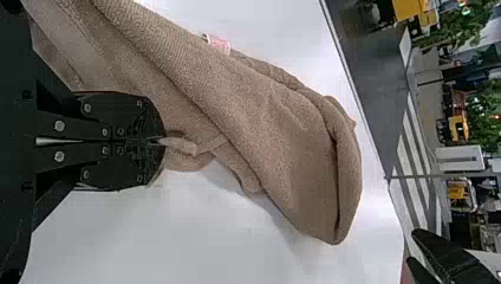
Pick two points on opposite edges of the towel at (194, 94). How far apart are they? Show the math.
Physical size ≈ 10.3 cm
Edges: (164, 158), (217, 48)
Size in the image = √((217 − 164)² + (158 − 48)²) = 122 px
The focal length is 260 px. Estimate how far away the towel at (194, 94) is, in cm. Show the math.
Distance = focal length × physical size / size in the image = 260 × 10.3 / 122 = 22.0 cm
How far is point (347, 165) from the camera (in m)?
0.30
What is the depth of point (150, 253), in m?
0.19
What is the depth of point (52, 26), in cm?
15.8
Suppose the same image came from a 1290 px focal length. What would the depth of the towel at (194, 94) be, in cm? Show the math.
Distance = focal length × physical size / size in the image = 1290 × 10.3 / 122 = 108.9 cm
